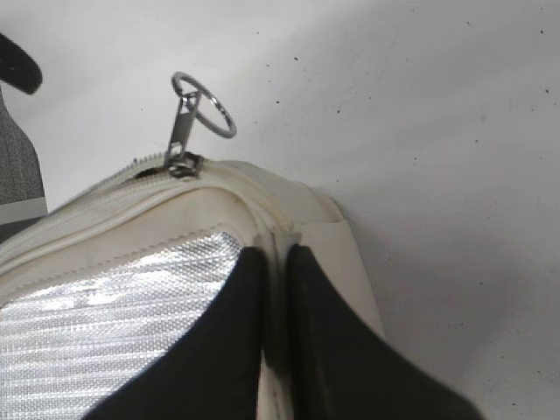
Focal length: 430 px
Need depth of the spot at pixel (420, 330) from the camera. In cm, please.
~22.5 cm
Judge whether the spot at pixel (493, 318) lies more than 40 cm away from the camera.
no
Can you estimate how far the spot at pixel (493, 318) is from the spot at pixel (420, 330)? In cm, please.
~3.5 cm
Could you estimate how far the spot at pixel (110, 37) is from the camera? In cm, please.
~30.5 cm
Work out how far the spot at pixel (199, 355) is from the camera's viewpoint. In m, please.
~0.071 m
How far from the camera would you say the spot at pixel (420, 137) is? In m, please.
~0.229 m
